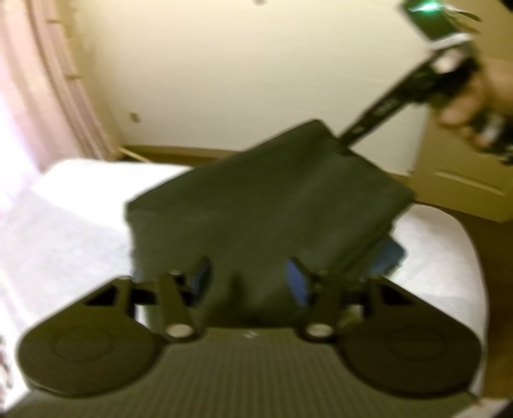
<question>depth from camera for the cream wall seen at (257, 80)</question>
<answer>110.3 centimetres.</answer>
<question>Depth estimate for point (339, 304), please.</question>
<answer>7.8 centimetres.</answer>
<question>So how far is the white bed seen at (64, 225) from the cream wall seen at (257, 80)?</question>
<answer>106.4 centimetres.</answer>
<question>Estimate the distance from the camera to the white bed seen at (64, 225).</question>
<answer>50.0 centimetres.</answer>
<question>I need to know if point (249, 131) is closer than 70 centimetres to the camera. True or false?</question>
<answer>False.</answer>
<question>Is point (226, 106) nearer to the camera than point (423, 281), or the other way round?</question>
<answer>Point (423, 281).</answer>
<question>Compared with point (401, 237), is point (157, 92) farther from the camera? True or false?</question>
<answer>True.</answer>
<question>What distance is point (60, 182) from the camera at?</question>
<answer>64.4 centimetres.</answer>
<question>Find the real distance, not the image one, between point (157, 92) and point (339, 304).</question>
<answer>165.5 centimetres.</answer>
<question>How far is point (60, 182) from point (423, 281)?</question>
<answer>101.3 centimetres.</answer>
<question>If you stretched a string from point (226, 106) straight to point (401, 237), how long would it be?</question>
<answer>120.8 centimetres.</answer>
